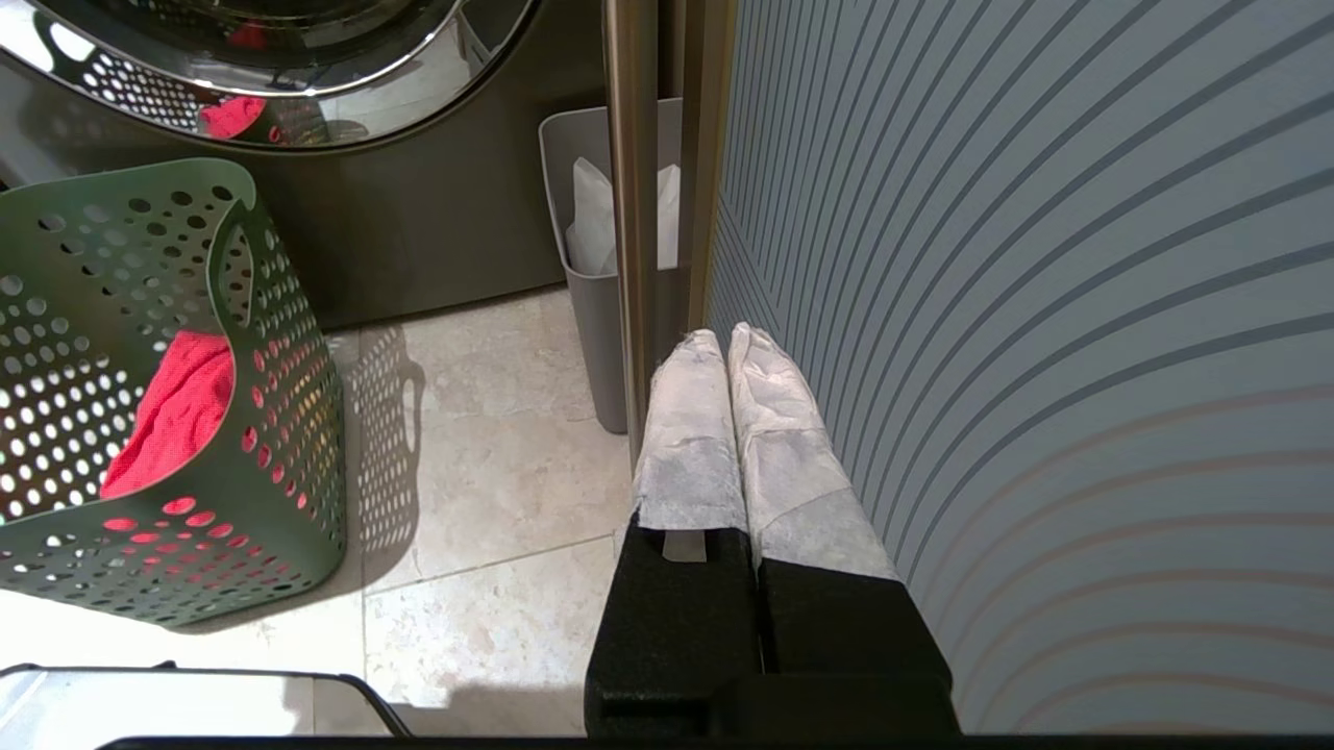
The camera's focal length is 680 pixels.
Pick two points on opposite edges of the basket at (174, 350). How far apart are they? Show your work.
Physical span ≈ 46.9 cm
Edge pixels: (174, 160), (174, 626)
Span in the image = 626 - 160 = 466 px
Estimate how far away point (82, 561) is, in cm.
51.5
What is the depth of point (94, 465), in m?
0.704
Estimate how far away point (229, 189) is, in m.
0.693
